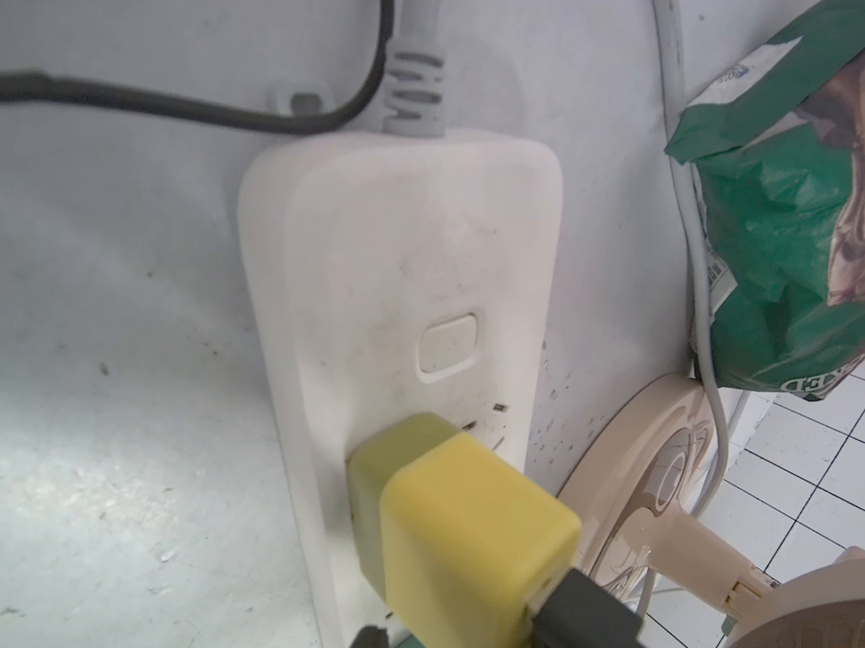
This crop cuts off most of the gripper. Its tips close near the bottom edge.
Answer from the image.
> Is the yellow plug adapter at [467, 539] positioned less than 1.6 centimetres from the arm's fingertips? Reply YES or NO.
NO.
